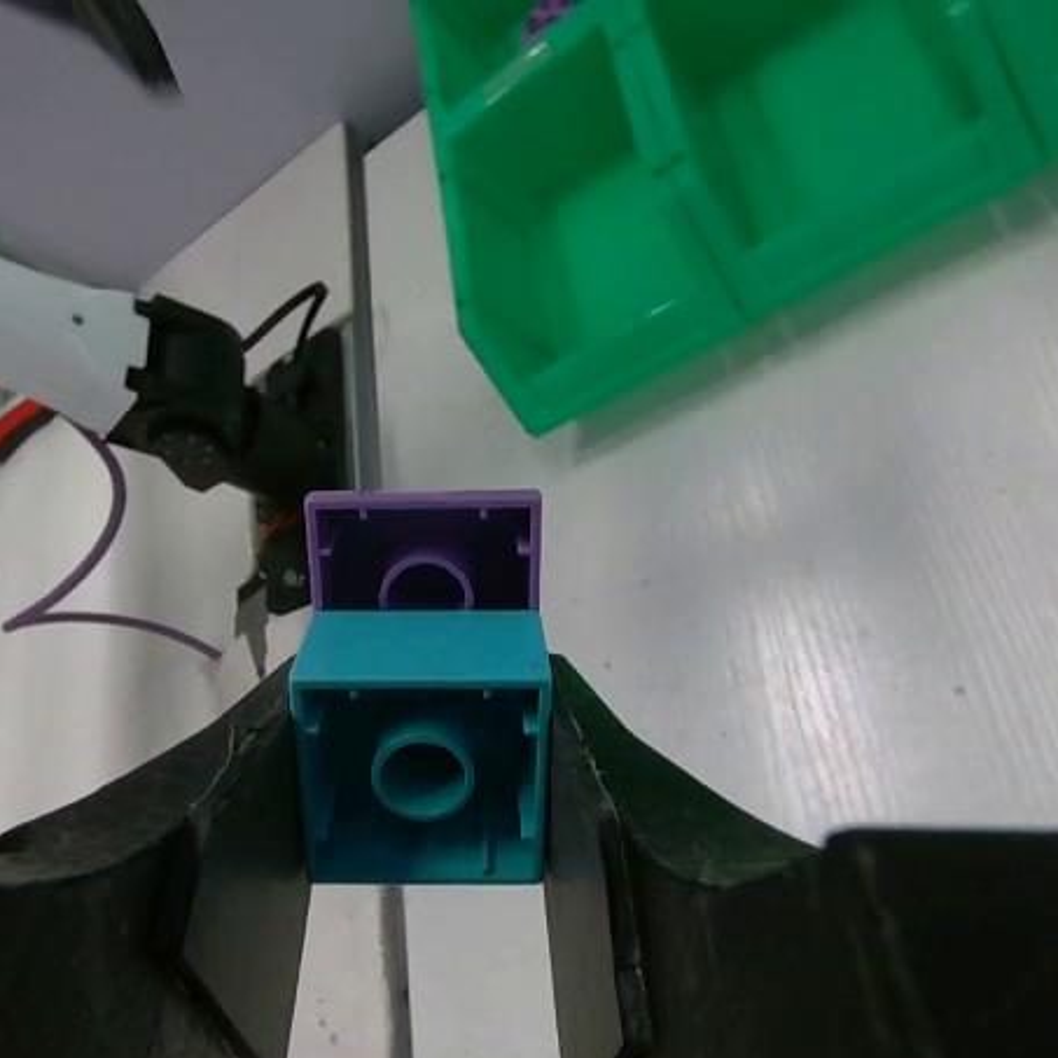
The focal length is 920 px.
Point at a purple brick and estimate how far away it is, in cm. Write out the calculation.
Pixel: (454, 550)
Edges: (311, 550), (538, 550)
Apparent span = 538 − 311 = 227 px
True span ≈ 3.1 cm
Depth = focal length × true span / apparent span = 920 × 3.1 / 227 = 12.6 cm
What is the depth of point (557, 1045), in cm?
39.5
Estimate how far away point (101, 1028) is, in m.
0.061
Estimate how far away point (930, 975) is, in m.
0.030
